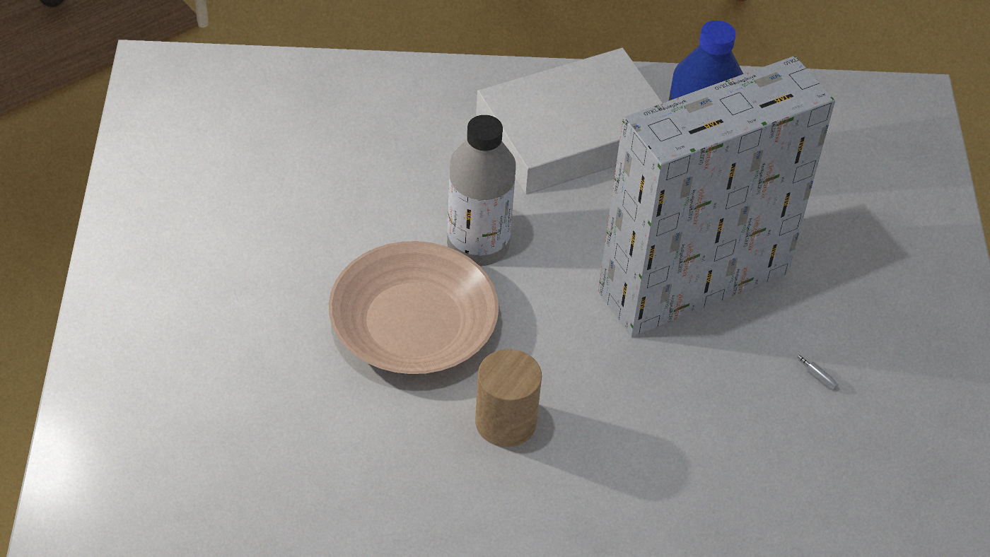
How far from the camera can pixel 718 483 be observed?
1.448 m

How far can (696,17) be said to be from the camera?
9.383ft

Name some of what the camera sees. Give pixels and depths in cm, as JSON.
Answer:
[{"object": "plate", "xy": [413, 307], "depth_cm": 154.5}, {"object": "bottle", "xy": [481, 193], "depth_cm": 150.9}]

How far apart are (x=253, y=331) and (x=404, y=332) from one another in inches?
5.16

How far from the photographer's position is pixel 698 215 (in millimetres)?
1448

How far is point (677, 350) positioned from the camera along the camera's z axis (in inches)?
60.36

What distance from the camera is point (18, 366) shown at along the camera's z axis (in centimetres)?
235.6

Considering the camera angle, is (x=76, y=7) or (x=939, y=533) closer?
(x=939, y=533)

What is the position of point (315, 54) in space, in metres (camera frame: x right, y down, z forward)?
(-0.178, -0.222, 1.748)

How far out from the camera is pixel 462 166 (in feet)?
4.934

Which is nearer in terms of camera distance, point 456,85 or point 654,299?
point 654,299

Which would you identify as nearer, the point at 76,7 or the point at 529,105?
the point at 529,105

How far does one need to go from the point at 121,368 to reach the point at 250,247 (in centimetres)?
16.9

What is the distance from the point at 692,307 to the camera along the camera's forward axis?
5.099 ft

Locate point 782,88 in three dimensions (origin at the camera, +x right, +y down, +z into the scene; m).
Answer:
(0.233, -0.154, 1.429)

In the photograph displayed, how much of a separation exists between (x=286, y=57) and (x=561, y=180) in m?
0.312

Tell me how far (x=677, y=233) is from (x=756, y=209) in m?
0.081

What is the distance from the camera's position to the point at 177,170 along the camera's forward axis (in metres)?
1.641
